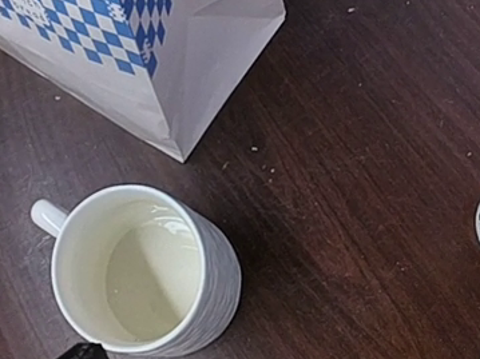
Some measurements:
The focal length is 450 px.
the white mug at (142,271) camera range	31 centimeters
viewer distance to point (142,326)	29 centimeters
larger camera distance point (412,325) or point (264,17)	Point (264,17)
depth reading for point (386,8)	36 centimeters
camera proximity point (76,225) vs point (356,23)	Point (76,225)
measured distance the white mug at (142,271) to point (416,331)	19 centimeters
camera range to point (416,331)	28 centimeters
